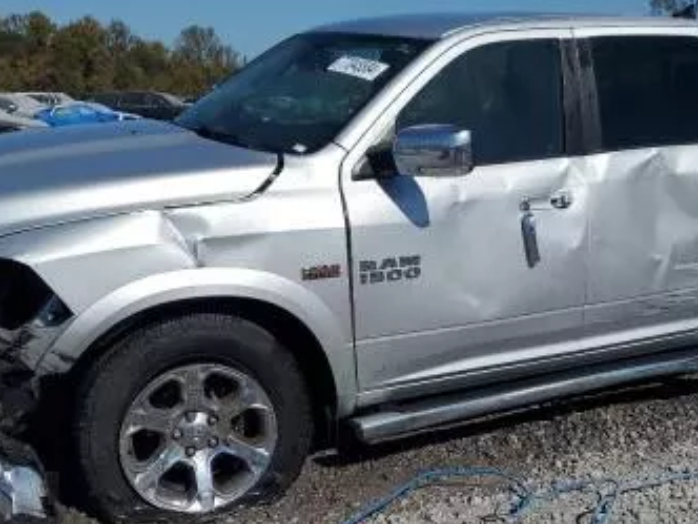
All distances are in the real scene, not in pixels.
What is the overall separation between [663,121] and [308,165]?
181cm

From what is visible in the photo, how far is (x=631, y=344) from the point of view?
5016 millimetres

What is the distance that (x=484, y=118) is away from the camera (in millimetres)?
4622

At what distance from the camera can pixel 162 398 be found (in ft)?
13.4

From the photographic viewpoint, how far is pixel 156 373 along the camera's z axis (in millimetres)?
4004

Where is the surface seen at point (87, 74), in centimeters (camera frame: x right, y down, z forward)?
(-1807, -1290, 7881)

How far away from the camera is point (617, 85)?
4952 mm

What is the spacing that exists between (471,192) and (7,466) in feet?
6.71

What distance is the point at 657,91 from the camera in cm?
506

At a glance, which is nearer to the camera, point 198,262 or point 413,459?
point 198,262

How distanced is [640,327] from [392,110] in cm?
160

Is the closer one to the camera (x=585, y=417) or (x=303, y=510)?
(x=303, y=510)

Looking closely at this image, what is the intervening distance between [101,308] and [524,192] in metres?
1.78

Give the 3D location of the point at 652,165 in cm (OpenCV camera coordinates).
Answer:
(135, -43, 492)

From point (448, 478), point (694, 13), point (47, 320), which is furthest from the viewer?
point (694, 13)

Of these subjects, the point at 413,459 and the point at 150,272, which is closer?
the point at 150,272

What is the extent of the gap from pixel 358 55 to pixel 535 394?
1636mm

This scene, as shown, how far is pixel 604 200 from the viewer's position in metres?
4.78

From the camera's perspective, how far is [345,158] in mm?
4273

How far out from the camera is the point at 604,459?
4821 millimetres

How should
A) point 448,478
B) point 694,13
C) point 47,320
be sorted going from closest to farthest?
1. point 47,320
2. point 448,478
3. point 694,13

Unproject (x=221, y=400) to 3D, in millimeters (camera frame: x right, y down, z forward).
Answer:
(-474, 519, 4161)

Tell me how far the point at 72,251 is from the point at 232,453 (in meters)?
0.97
